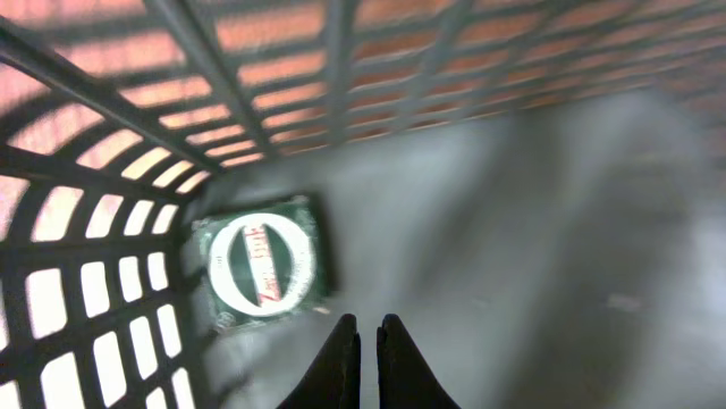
The range from the camera to the point at (23, 357) is 13.5 cm.
The point at (275, 303) lies at roughly 21.7 cm from the camera.
The range from the camera to the point at (577, 164) is 26.3 cm.
